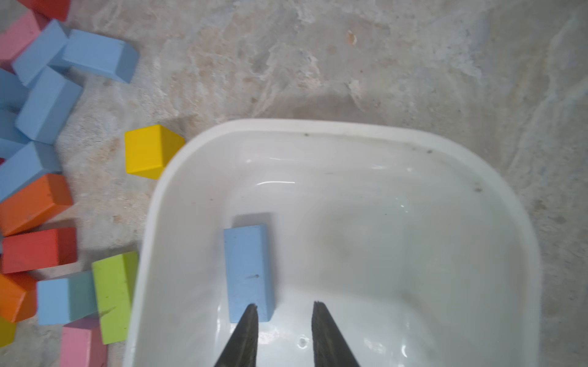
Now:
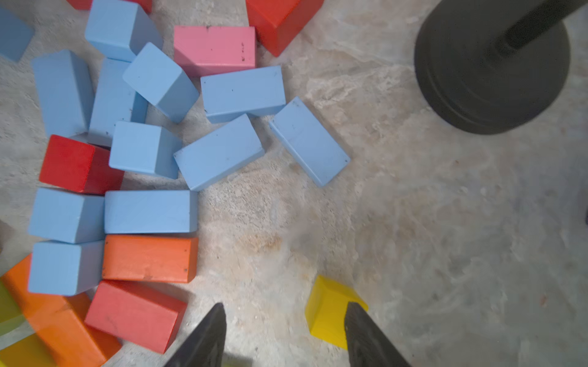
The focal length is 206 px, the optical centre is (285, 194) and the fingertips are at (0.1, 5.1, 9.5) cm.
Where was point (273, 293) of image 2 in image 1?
[129, 181]
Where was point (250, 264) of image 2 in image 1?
[105, 171]
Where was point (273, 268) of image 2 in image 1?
[122, 163]
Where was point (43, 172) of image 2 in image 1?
out of view
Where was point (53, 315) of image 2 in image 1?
out of view
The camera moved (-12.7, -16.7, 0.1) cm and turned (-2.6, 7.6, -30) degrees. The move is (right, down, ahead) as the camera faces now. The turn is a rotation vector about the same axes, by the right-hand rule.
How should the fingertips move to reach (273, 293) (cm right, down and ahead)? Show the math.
Match in image 1: (129, 181)
Lens distortion: small
Without the rotation = (129, 181) rotated by (2.6, -7.6, 30) degrees = (115, 76)
Disparity in y = 76 - 293 = -217 px
Pixels from centre = 76 - 194 = -118 px
Depth = (focal length * move down - pixels from centre * move ahead) / disparity = (206 * (-16.7) - (-118) * 0.1) / (-217) = (-3440.2 - (-11.8)) / (-217) = -3428.4 / (-217) = 15.8 cm
Right of the camera ~ -0.9 cm
Down from the camera ~ 7.0 cm
From the fingertips = (right, down, depth) - fingertips = (-0.9, 7.0, 15.8) - (0.1, 5.1, 9.5) = (-1.0, 1.9, 6.3) cm
If I closed now, would that point be between the fingertips? no
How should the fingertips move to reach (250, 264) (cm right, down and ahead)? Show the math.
Match in image 1: (105, 171)
Lens distortion: small
Without the rotation = (105, 171) rotated by (2.6, -7.6, 30) degrees = (93, 50)
Disparity in y = 50 - 264 = -214 px
Pixels from centre = 50 - 194 = -144 px
Depth = (focal length * move down - pixels from centre * move ahead) / disparity = (206 * (-16.7) - (-144) * 0.1) / (-214) = (-3440.2 - (-14.4)) / (-214) = -3425.8 / (-214) = 16.0 cm
Right of the camera ~ -2.7 cm
Down from the camera ~ 5.0 cm
From the fingertips = (right, down, depth) - fingertips = (-2.7, 5.0, 16.0) - (0.1, 5.1, 9.5) = (-2.8, -0.1, 6.5) cm
If I closed now, would that point be between the fingertips? no
